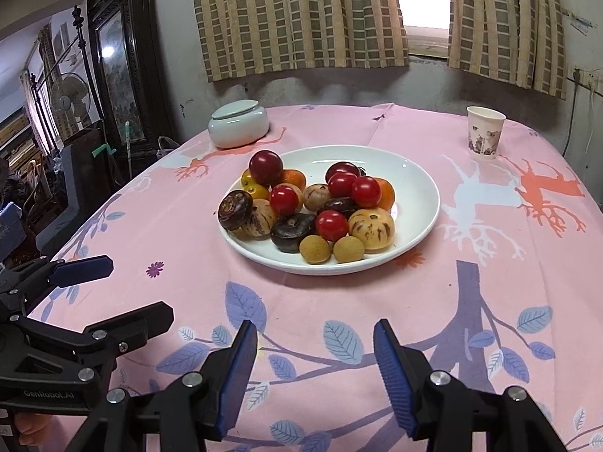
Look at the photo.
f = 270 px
the dark purple fruit @ (235,210) width = 0.042m.
the small red tomato @ (331,224) width across = 0.030m.
estimated depth of the white plate = 0.295m.
depth reading for the dark purple fruit @ (235,210) = 0.257m.
